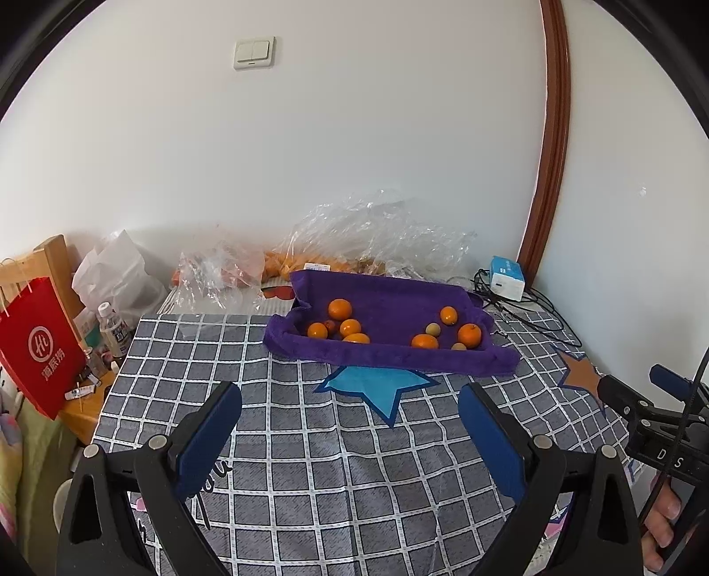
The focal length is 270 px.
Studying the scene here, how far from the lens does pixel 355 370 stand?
1.243 ft

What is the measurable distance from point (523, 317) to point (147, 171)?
96.7cm

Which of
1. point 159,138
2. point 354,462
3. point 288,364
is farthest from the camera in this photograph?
point 159,138

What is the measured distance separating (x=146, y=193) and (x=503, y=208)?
95.2 cm

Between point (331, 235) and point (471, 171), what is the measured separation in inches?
15.62

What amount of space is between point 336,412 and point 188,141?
0.635 metres

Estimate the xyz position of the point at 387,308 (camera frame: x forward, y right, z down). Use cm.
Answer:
(51.0, 7.1, 0.2)

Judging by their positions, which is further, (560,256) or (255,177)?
(560,256)

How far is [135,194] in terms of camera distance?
48.9 centimetres

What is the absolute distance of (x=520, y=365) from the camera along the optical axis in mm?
396

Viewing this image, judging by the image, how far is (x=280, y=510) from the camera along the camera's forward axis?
205 mm

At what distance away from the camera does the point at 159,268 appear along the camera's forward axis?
1.977ft

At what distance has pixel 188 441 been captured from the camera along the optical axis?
2.53 inches

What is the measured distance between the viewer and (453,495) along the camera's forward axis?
0.226 meters

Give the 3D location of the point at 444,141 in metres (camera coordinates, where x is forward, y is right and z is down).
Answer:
(0.540, 0.227, -0.398)

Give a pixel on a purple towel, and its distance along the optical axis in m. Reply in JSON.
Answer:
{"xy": [390, 354], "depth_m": 0.378}

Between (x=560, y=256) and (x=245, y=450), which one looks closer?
(x=245, y=450)

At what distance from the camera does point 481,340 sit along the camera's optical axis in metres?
0.419
